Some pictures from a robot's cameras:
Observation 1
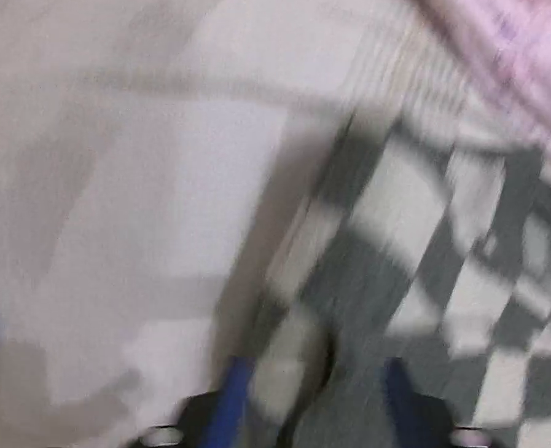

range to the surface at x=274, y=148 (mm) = 217
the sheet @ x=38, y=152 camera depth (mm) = 195
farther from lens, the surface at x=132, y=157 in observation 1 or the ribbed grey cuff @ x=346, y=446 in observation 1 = surface at x=132, y=157 in observation 1
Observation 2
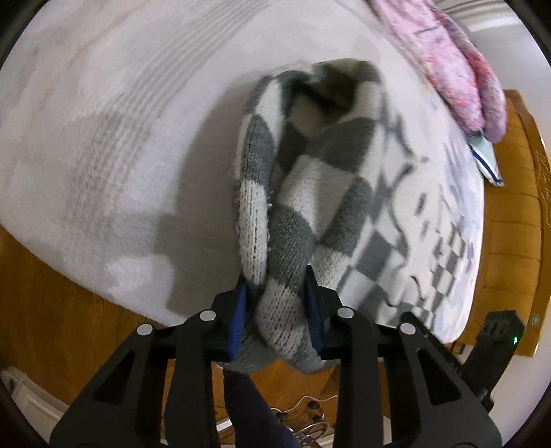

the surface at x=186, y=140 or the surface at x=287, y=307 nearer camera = surface at x=287, y=307
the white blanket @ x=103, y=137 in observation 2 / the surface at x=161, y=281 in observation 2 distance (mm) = 139
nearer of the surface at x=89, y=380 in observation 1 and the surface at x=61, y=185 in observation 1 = surface at x=89, y=380 in observation 1
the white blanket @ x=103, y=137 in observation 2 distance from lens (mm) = 128
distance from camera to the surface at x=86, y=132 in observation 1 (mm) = 204
